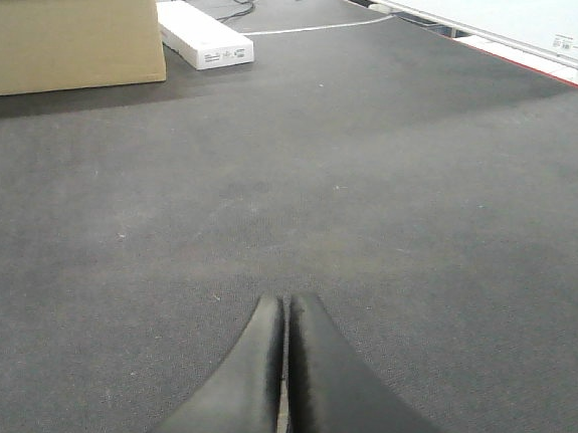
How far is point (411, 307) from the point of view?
1.552ft

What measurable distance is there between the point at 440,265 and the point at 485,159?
0.912 feet

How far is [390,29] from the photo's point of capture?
4.637 feet

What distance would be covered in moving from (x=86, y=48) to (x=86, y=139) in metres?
0.26

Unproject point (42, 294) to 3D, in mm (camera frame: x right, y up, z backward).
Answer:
(-242, -77, -493)

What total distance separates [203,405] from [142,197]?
60.6 cm

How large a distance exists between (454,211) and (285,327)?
21.64 inches

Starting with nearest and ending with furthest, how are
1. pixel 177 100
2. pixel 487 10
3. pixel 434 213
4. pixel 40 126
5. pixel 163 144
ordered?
pixel 434 213 < pixel 163 144 < pixel 40 126 < pixel 177 100 < pixel 487 10

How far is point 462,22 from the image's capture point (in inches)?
52.14

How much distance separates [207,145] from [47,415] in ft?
1.59

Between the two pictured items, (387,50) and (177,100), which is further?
(387,50)

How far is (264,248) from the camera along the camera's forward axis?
1.817ft

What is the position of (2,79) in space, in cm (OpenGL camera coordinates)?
(-54.6, 26.1, -94.6)

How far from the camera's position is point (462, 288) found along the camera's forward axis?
0.49 metres

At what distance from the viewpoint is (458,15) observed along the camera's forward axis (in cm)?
133.2

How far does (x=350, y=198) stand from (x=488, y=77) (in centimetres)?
59.0

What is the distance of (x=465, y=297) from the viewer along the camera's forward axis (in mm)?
484

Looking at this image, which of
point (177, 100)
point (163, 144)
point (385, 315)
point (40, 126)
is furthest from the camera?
point (177, 100)

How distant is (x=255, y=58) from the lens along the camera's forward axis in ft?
3.89

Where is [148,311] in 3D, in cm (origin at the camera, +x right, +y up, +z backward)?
(-13.3, -9.0, -47.3)

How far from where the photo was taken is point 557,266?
521 millimetres

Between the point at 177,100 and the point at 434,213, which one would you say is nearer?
the point at 434,213

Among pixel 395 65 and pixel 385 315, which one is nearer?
pixel 385 315
